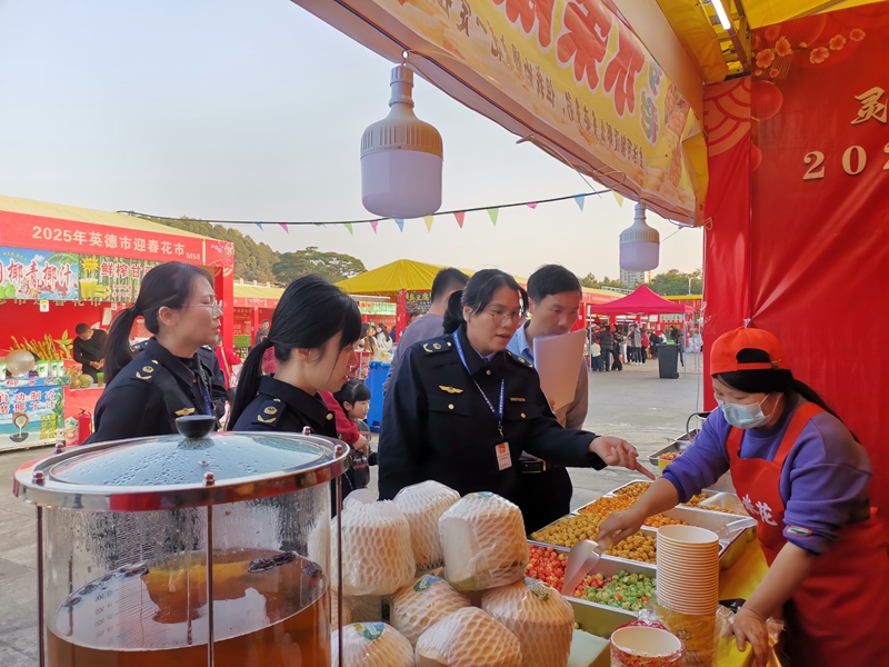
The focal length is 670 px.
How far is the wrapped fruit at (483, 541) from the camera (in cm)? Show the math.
Edge pixels: (484, 491), (484, 590)
Actual size ≈ 14.3 cm
Apparent size = 590 - 491 = 99 px
Depth = focal length · actual size / apparent size = 670 · 14.3 / 99 = 96.8 cm
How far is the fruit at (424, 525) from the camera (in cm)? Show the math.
Edge pixels: (427, 480), (426, 570)
Actual size ≈ 15.1 cm
Apparent size = √((427 - 426)² + (570 - 480)²) = 90 px
Depth = focal length · actual size / apparent size = 670 · 15.1 / 90 = 112.4 cm
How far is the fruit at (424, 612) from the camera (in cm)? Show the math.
Edge pixels: (393, 627), (451, 586)
Actual size ≈ 10.9 cm
Apparent size = √((451 - 393)² + (627 - 586)²) = 71 px
Depth = focal length · actual size / apparent size = 670 · 10.9 / 71 = 102.9 cm
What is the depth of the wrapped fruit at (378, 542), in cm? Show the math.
Edge pixels: (373, 500), (373, 595)
Actual size ≈ 14.2 cm
Apparent size = 595 - 500 = 95 px
Depth = focal length · actual size / apparent size = 670 · 14.2 / 95 = 100.1 cm
